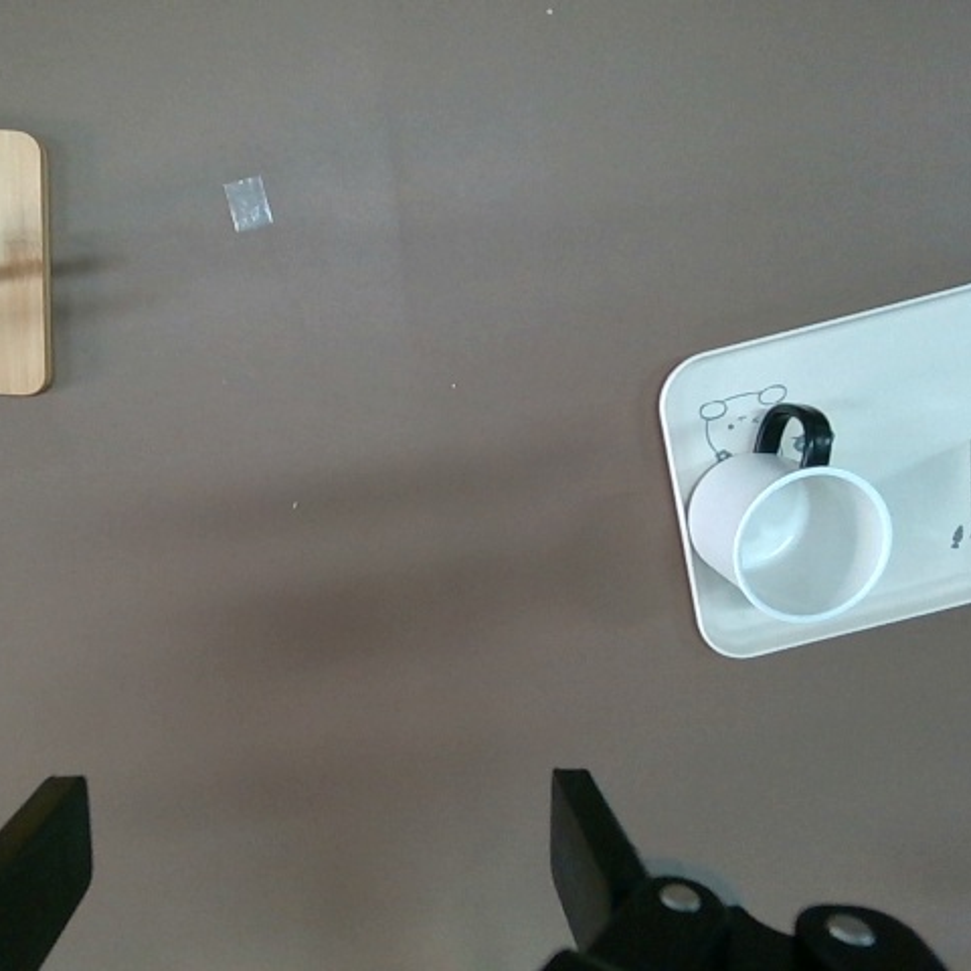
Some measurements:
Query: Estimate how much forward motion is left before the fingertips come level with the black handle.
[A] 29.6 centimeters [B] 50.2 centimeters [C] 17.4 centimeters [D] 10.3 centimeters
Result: A
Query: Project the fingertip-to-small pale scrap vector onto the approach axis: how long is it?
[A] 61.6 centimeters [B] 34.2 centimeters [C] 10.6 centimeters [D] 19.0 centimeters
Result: B
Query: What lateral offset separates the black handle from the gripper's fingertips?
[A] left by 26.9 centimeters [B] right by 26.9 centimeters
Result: B
